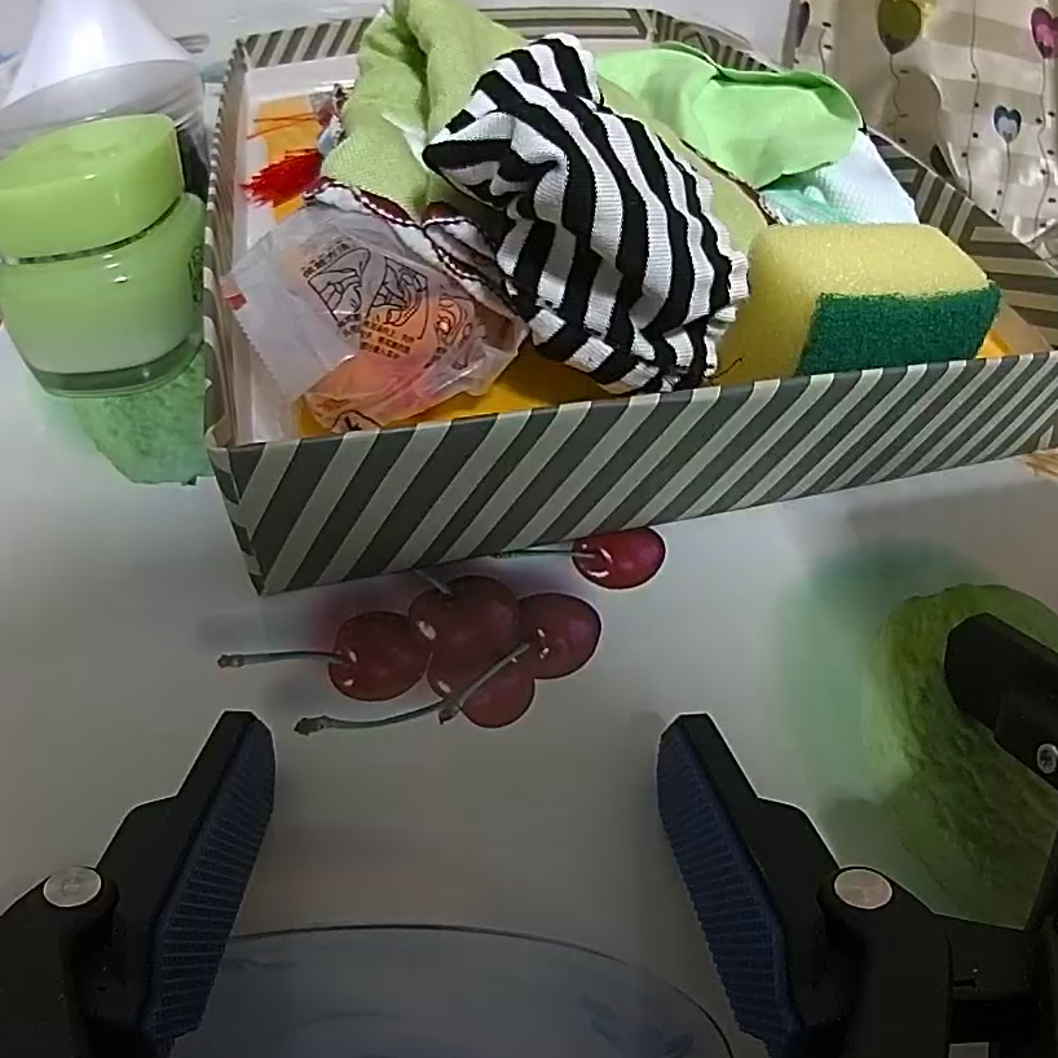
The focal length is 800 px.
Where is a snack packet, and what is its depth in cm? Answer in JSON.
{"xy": [382, 321], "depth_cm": 14.9}
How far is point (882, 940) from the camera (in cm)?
6.3
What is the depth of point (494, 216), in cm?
14.6
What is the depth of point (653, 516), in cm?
15.5
